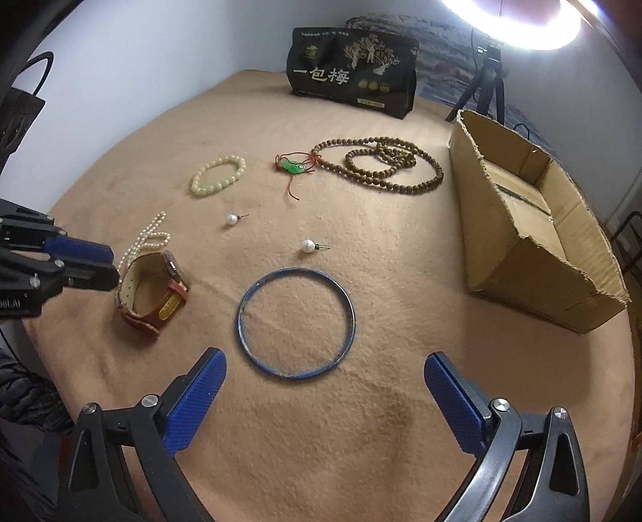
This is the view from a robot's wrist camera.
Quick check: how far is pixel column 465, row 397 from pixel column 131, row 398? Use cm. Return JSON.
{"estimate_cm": 18.2}

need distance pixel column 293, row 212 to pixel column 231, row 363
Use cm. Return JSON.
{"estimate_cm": 12.1}

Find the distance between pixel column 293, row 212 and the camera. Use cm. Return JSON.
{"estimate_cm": 18.9}

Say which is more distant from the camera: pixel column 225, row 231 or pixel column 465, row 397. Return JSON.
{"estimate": "pixel column 225, row 231"}

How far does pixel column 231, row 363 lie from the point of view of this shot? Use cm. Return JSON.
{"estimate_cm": 12.7}

